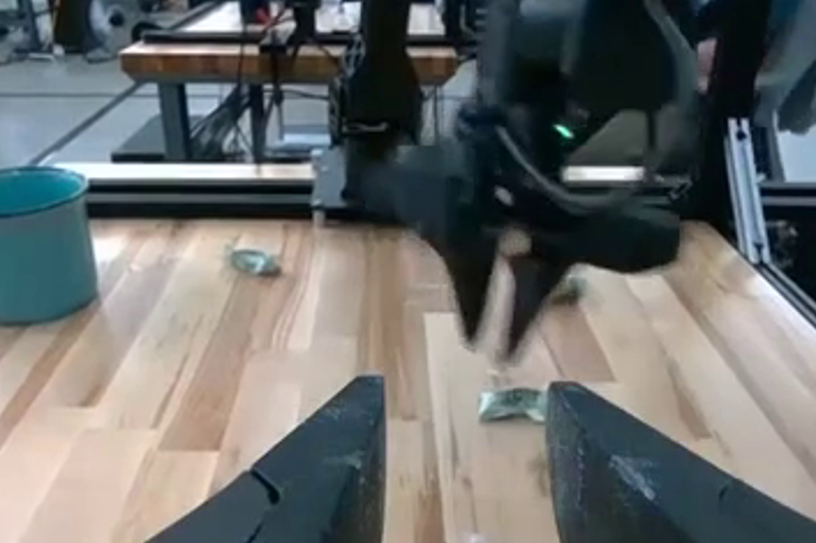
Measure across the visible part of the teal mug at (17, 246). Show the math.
Real span: about 13.0 cm
Edges: (8, 169), (26, 323)
Span in the image = sqrt((26 - 8)^2 + (323 - 169)^2) = 155 px
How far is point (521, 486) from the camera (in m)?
0.434
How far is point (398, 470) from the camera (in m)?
0.445
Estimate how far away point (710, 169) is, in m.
0.772
